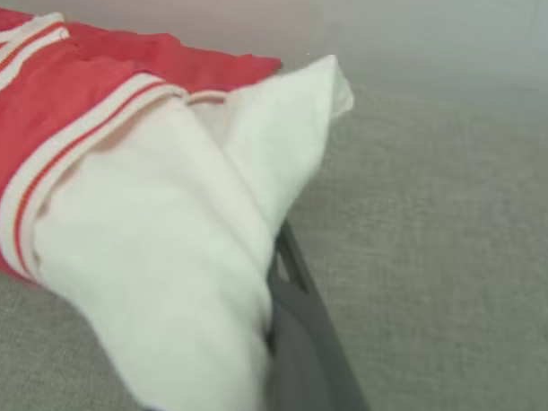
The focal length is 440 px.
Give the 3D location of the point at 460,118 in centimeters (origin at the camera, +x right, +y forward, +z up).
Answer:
(10.2, 24.4, 4.8)

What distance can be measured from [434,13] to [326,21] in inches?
3.45

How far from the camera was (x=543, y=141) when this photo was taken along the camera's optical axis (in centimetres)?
24.5

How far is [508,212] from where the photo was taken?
0.21 meters

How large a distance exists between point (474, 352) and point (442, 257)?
0.04 meters

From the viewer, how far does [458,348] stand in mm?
171

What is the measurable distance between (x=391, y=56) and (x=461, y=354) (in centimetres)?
28.5

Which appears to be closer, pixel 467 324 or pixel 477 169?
pixel 467 324

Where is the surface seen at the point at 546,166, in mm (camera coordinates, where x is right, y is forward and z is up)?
(142, 233, 21)

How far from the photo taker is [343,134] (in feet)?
0.73

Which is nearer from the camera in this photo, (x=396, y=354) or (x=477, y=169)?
(x=396, y=354)

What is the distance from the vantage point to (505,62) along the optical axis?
37.8 centimetres

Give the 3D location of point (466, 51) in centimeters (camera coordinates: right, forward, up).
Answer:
(16.2, 37.4, 13.0)

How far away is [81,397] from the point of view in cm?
14.3

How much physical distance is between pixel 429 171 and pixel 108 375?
0.17 m

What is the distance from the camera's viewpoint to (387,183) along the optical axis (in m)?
0.21

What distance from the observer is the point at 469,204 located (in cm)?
21.0

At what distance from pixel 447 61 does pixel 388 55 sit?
5.0cm

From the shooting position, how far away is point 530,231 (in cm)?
20.7
